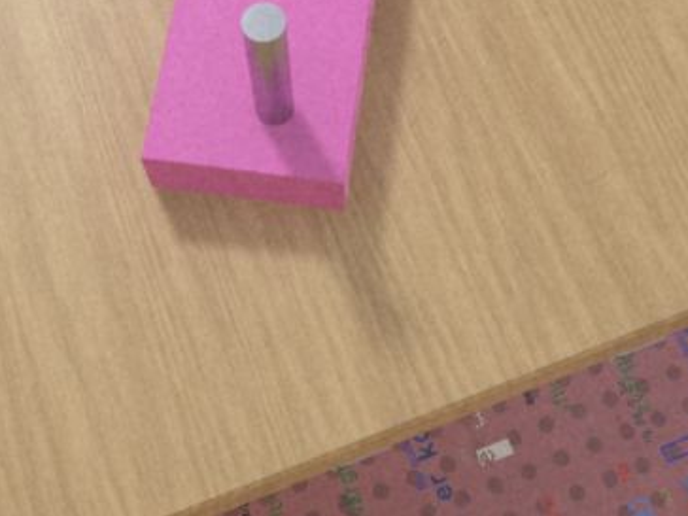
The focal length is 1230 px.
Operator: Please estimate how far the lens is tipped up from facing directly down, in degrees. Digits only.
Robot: 19
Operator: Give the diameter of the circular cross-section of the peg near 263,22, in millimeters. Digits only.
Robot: 15
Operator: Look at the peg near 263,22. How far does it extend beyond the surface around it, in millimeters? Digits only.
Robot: 67
